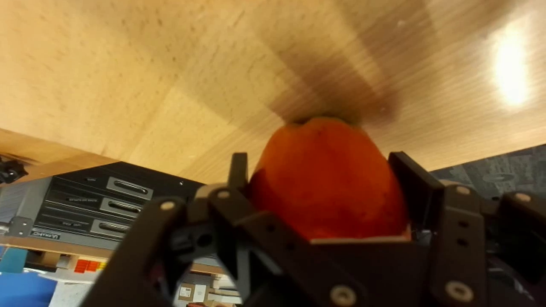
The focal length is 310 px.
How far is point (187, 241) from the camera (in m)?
0.112
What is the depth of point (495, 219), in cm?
9.4
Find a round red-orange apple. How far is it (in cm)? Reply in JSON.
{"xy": [324, 188], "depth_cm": 11.6}
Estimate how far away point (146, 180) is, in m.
1.387
